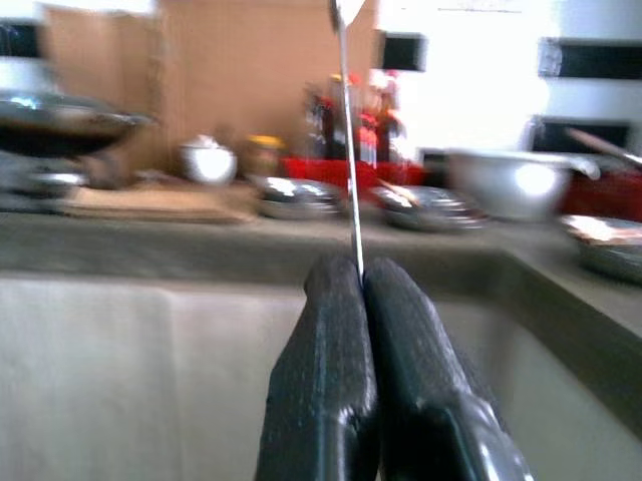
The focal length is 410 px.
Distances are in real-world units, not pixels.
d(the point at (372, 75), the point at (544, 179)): 20 inches
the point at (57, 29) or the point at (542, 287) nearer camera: the point at (542, 287)
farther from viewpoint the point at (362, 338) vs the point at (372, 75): the point at (372, 75)
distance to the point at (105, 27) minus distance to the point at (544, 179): 11 inches
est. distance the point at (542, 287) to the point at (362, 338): 17 inches
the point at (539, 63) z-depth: 40 inches
